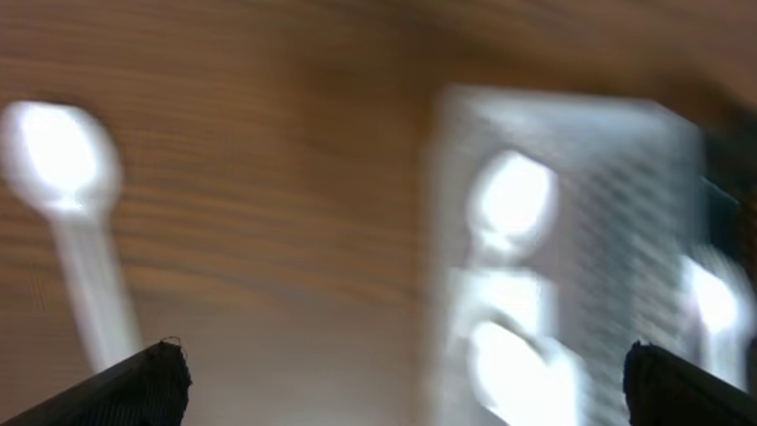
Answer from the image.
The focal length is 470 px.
How close are the fingertips to the spoon seen at column 56, row 152, distance-wise? Tell me briefly.

Around 27.8 cm to the spoon seen at column 56, row 152.

